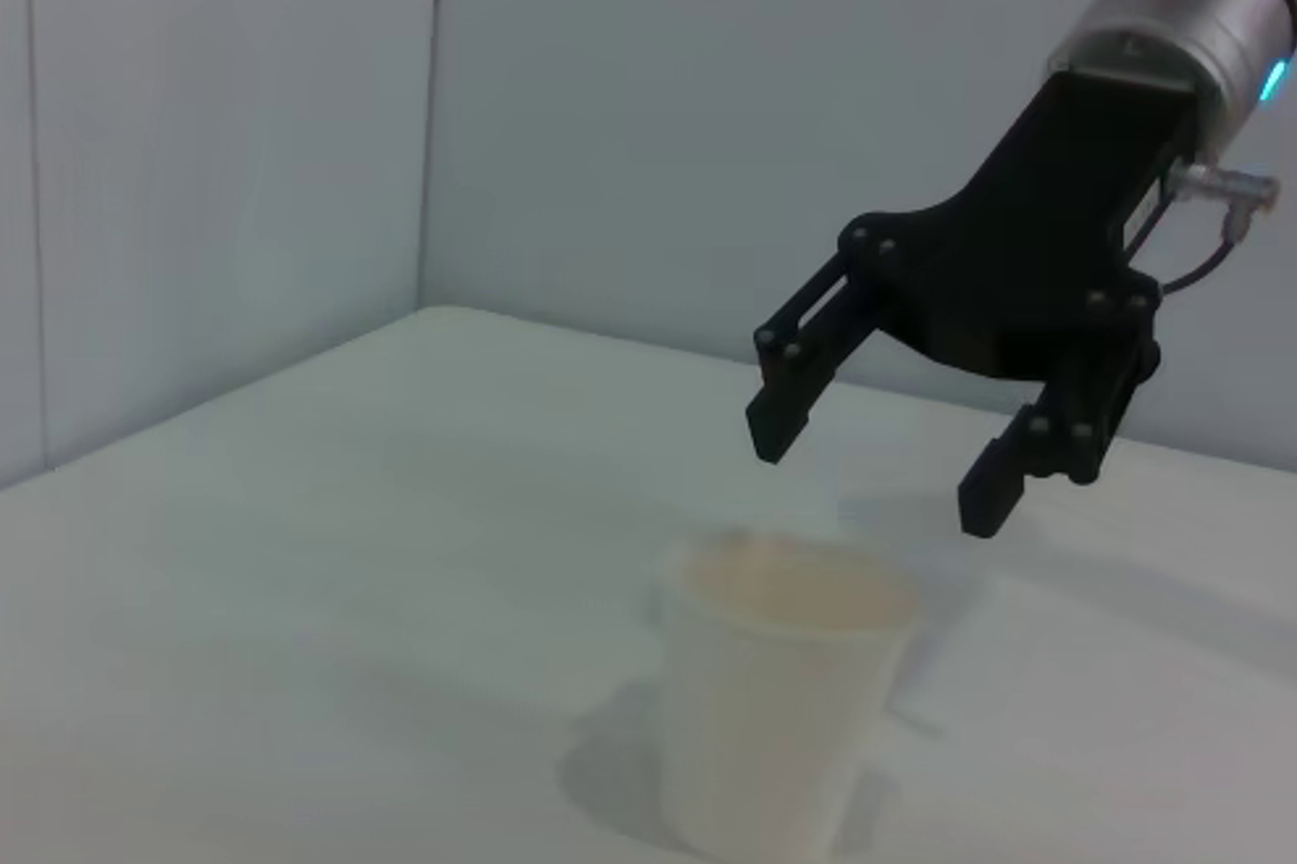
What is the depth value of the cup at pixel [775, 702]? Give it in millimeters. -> 436 millimeters.
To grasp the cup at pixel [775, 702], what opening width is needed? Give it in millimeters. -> 65 millimeters.
